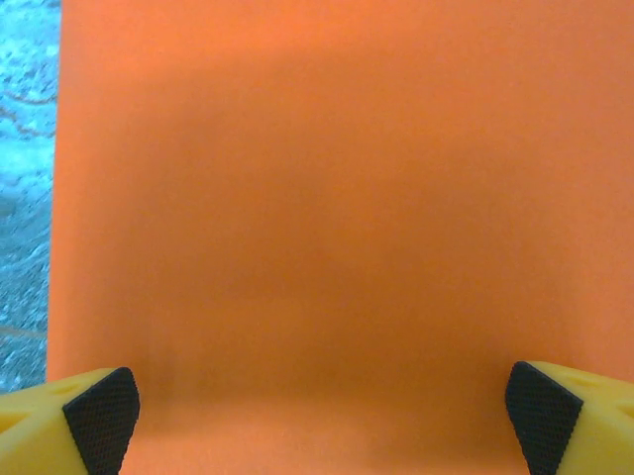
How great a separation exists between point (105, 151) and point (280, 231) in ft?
0.17

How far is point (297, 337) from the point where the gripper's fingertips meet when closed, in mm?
13

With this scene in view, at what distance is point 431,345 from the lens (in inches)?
3.82

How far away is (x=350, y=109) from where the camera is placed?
0.10 m

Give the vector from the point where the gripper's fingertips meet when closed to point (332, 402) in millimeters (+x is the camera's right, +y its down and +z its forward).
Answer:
(2, 6, 4)

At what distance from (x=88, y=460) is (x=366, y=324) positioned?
2.59 inches

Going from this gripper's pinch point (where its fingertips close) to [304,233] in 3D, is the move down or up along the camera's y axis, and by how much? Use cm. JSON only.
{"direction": "up", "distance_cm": 3.7}

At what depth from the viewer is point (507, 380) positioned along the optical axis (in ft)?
0.31

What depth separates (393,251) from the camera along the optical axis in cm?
9.9

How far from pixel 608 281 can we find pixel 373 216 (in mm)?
61

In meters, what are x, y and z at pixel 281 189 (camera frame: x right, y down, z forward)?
(-0.010, -0.013, 0.101)

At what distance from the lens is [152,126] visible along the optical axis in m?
0.10

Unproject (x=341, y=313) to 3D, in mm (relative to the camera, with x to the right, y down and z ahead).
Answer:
(6, 19, 99)

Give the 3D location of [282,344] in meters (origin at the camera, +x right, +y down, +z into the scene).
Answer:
(-0.009, 0.027, 0.099)

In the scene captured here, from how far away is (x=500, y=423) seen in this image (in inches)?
3.75

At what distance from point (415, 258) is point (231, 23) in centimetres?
8.0

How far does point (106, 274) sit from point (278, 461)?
0.07 m

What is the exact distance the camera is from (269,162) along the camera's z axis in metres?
0.10

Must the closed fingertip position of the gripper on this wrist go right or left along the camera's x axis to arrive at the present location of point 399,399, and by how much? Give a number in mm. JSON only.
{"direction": "right", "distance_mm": 19}

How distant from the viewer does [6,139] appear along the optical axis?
0.348ft

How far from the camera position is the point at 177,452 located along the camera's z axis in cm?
9.9

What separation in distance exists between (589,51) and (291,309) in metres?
0.10
